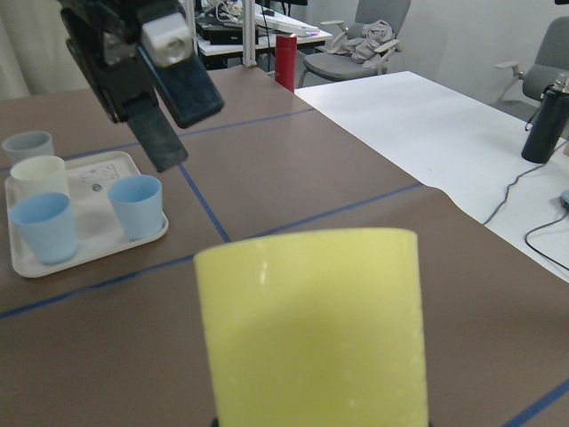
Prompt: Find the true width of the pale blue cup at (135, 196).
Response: 0.069 metres.

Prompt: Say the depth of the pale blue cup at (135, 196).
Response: 0.634 metres.

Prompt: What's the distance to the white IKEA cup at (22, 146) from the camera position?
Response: 0.717 metres.

